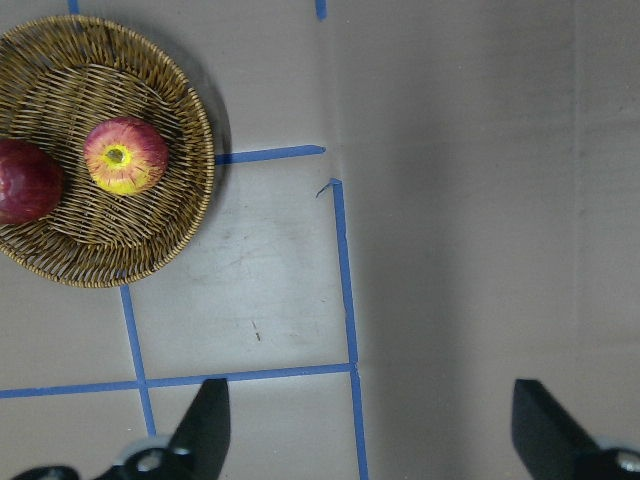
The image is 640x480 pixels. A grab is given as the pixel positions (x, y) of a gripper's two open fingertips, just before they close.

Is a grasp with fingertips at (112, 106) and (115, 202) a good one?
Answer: Yes

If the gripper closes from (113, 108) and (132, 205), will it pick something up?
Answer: Yes

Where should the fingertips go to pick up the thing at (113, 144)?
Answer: [[130, 106], [137, 204]]

